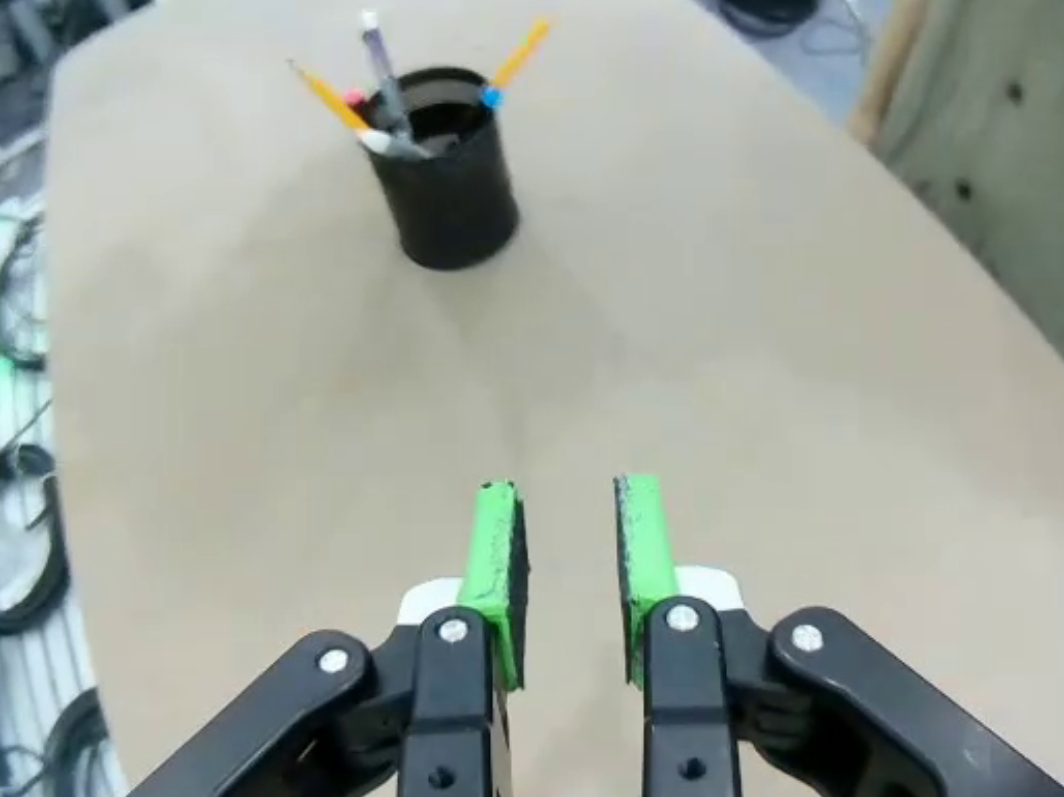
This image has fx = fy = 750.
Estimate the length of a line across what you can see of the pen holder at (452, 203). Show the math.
Physical size ≈ 12.2 cm
Opposite edges: (412, 72), (469, 265)
Size in the image = √((469 - 412)² + (265 - 72)²) = 201 px
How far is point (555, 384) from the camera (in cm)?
41.3
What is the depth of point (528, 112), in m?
0.533
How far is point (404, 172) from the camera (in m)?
0.390
